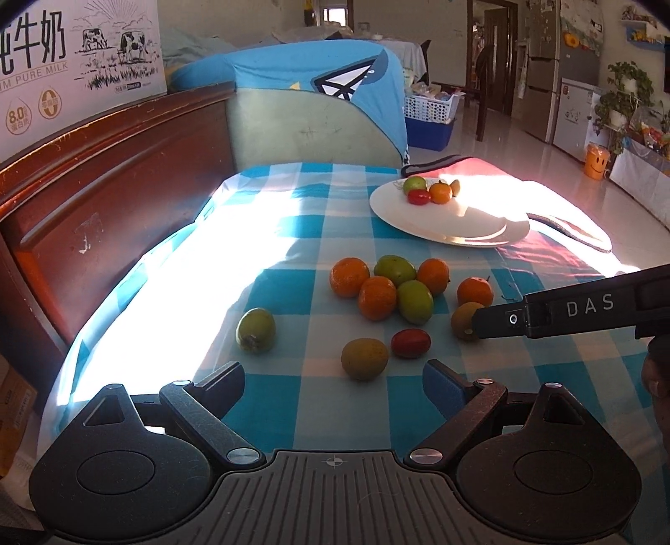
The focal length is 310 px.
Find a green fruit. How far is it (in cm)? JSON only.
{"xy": [415, 299], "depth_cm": 22.3}
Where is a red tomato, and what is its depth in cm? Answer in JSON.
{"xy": [408, 343], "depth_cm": 20.1}
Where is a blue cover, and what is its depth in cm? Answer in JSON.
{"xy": [354, 71], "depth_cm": 42.0}
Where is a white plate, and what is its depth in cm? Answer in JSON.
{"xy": [485, 216], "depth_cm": 35.6}
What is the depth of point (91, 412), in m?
0.065
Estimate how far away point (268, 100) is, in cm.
46.1
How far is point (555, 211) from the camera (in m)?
0.355
